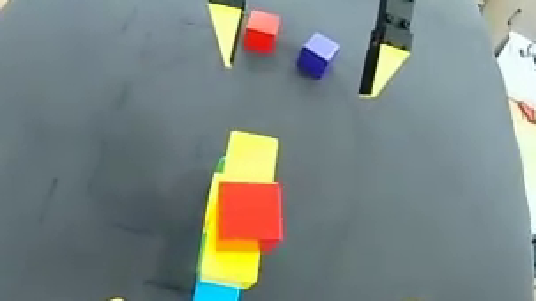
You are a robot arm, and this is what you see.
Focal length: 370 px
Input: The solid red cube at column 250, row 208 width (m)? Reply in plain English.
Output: Around 0.032 metres across.
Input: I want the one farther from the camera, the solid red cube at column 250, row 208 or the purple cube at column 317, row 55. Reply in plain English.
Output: The purple cube is further.
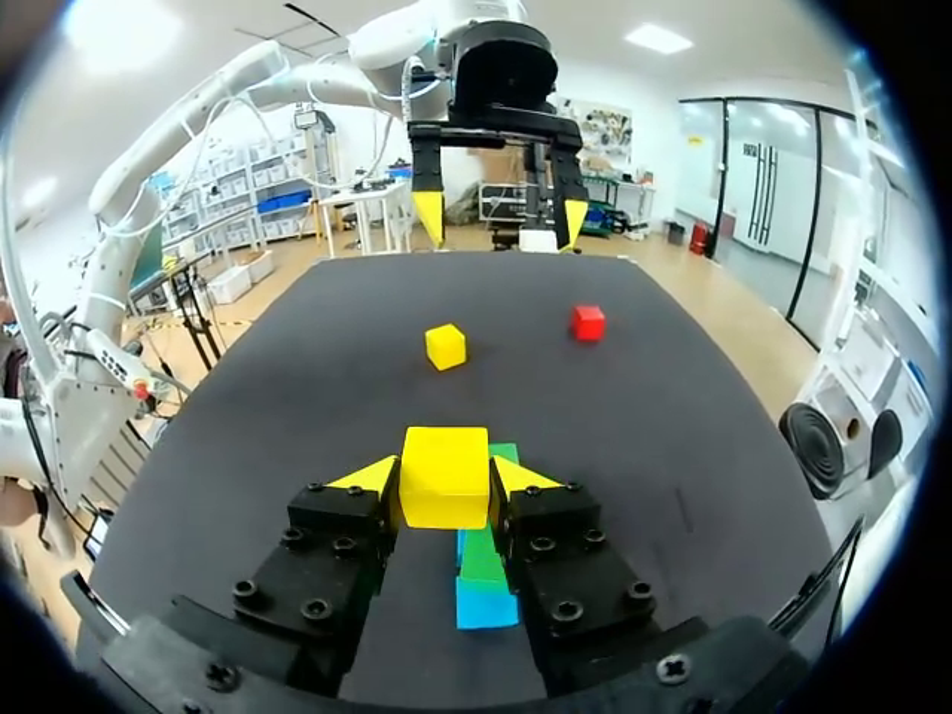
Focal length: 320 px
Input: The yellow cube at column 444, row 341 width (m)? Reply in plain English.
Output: Around 0.040 metres across.
